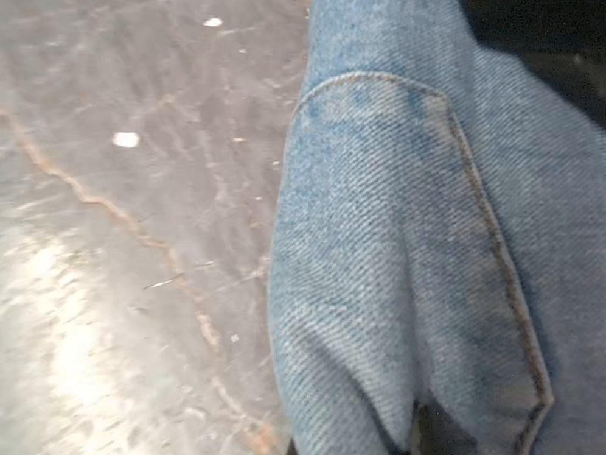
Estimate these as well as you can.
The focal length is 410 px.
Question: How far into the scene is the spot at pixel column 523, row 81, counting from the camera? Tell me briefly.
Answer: The distance between the lens and the spot at pixel column 523, row 81 is 9.9 centimeters.

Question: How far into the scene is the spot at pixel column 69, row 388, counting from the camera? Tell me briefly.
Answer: The distance between the lens and the spot at pixel column 69, row 388 is 13.9 centimeters.

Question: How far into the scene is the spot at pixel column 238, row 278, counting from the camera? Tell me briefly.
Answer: The distance between the lens and the spot at pixel column 238, row 278 is 13.9 centimeters.

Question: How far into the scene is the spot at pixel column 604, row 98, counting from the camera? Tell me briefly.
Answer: The distance between the lens and the spot at pixel column 604, row 98 is 7.8 centimeters.

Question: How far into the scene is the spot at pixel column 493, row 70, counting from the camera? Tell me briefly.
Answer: The distance between the lens and the spot at pixel column 493, row 70 is 10.1 centimeters.

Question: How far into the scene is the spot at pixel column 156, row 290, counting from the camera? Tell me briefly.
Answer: The distance between the lens and the spot at pixel column 156, row 290 is 14.1 centimeters.

